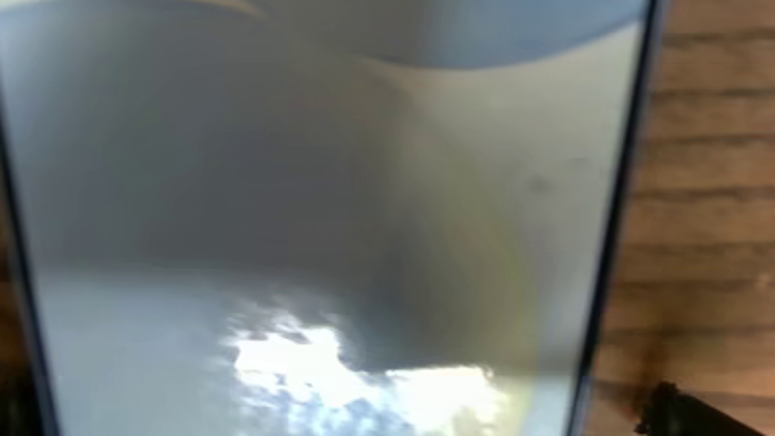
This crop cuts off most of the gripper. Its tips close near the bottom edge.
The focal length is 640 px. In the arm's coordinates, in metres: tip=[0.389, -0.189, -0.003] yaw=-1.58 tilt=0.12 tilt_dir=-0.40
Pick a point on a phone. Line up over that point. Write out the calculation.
Phone: pixel (314, 37)
Where the gripper would land: (345, 422)
Gap right in the image ≈ -0.005 m
Gap up in the image ≈ 0.057 m
Image right, in the arm's axes = (cos(yaw), sin(yaw)) = (cos(-1.58), sin(-1.58)) = (-0.009, -1.000)
Image up, in the arm's axes = (-sin(yaw), cos(yaw)) = (1.000, -0.009)
Move = gap right · image right + gap up · image up = -0.005 · (-0.009, -1.000) + 0.057 · (1.000, -0.009) = (0.057, 0.004) m
New position = tip + move = (0.389, -0.189) + (0.057, 0.004) = (0.446, -0.185) m
Distance to move = √(0.057² + 0.004²) = 0.057 m
Lined up to begin with (within 0.02 m)? 0.057 ≥ 0.02, so no
